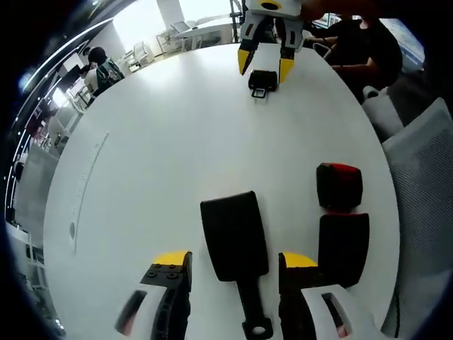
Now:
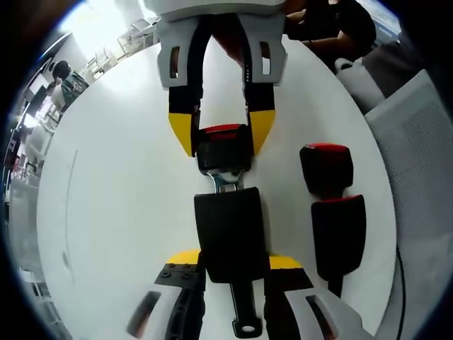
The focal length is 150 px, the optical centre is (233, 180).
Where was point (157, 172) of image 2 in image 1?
[185, 166]
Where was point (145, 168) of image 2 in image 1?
[174, 161]
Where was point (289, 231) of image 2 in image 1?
[297, 239]
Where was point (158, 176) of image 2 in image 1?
[186, 170]
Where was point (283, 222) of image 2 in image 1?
[293, 230]
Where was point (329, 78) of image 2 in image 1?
[352, 105]
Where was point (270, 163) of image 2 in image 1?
[289, 175]
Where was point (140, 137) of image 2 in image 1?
[173, 133]
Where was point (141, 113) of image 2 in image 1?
[176, 111]
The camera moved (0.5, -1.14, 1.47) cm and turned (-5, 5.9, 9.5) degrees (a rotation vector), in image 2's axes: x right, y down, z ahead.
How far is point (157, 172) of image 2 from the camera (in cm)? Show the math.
In image 1: (185, 166)
Lens distortion: too large to triangulate
Depth by eye ≈ 15.2 cm
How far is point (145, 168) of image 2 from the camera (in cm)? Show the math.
In image 1: (174, 161)
Lens distortion: too large to triangulate
Depth by eye ≈ 15.5 cm
